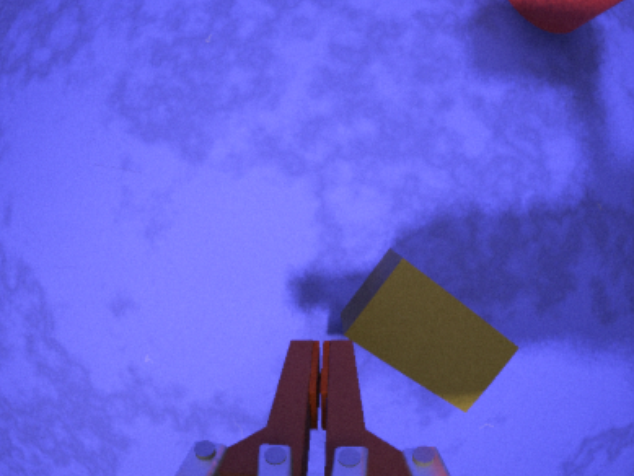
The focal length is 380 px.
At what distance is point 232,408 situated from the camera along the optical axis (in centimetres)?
14.0

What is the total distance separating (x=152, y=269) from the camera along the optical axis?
0.13m

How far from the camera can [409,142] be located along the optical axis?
0.13 m

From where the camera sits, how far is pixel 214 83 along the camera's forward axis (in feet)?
0.42

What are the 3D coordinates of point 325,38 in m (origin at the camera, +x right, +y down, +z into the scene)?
(0.002, -0.073, 0.125)

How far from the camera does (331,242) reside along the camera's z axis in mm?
132

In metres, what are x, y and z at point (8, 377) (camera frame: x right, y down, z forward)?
(-0.163, 0.069, 0.142)

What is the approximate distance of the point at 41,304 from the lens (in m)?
0.14

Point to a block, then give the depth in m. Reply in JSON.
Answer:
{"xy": [426, 333], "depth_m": 0.111}

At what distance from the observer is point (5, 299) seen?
0.14m

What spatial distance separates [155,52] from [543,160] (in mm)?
157

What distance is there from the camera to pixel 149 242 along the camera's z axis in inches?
5.25
